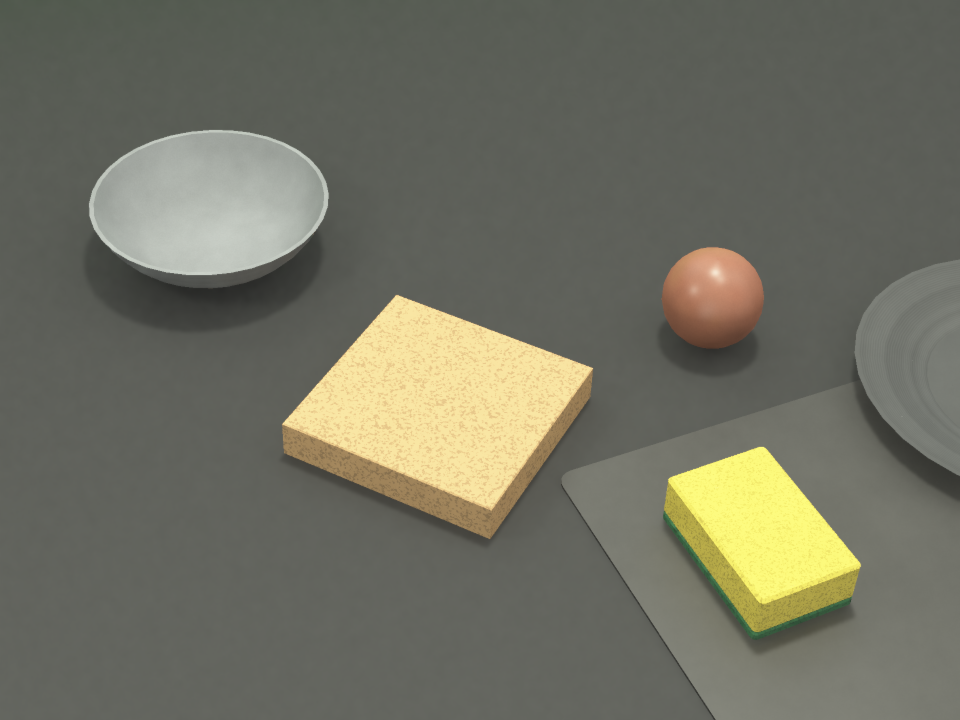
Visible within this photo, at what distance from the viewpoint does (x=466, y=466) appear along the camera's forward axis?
102.8cm

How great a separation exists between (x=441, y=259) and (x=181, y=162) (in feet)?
0.666

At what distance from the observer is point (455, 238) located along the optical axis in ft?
4.032

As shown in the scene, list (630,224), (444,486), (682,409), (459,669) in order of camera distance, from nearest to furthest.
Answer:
(459,669) → (444,486) → (682,409) → (630,224)

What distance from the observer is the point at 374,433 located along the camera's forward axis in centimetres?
104.6

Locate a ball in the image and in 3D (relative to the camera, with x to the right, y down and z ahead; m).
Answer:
(712,298), at (0.149, -0.039, 1.105)

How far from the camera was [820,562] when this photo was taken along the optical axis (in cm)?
96.7

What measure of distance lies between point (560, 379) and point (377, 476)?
0.136 metres

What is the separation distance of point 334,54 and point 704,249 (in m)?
0.418

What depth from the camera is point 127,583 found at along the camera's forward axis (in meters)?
0.989

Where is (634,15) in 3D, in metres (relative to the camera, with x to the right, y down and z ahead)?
(0.131, -0.291, 1.457)

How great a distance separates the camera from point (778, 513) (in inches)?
39.11

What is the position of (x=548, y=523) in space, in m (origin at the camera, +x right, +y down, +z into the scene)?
(0.041, 0.098, 1.032)

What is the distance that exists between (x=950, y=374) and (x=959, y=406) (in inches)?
1.18

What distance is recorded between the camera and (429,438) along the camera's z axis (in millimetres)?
1044

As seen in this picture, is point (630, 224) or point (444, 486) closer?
point (444, 486)

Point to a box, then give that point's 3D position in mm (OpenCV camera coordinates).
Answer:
(439, 414), at (-25, 33, 1059)

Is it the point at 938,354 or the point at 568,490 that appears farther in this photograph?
the point at 938,354

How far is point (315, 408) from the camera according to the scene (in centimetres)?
106.0
